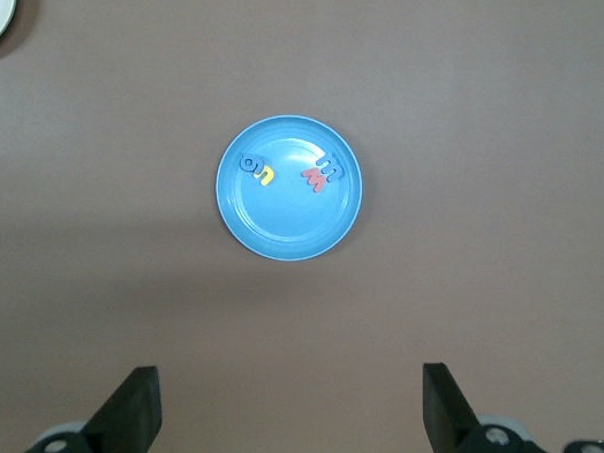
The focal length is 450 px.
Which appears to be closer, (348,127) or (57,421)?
(348,127)

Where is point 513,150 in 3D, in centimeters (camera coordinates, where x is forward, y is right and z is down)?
(60.9, 29.8, -10.7)

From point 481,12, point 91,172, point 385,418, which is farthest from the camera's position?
point 385,418

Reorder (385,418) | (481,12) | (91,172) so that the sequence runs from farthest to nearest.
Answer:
(385,418) → (91,172) → (481,12)

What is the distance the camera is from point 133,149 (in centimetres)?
62.1

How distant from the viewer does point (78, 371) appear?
0.674 meters

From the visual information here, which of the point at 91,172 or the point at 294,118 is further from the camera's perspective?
the point at 91,172

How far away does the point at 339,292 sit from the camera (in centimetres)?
64.6

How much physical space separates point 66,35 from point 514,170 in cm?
64.3

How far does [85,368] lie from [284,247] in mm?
346

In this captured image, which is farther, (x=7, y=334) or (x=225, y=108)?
(x=7, y=334)

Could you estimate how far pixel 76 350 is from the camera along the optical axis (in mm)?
669

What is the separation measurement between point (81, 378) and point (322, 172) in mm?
466

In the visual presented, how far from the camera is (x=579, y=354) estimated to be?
2.142ft

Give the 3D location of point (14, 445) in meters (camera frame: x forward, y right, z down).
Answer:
(0.693, -0.428, 0.326)

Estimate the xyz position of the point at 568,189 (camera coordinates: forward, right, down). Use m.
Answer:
(0.615, 0.381, -0.052)

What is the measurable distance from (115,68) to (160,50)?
0.218ft

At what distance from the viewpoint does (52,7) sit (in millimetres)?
594

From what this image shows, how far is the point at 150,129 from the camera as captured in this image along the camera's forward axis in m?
0.617

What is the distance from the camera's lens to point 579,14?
577 mm

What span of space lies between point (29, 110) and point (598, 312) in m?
0.863

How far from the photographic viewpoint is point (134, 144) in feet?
2.036

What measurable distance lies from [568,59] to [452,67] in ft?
0.535
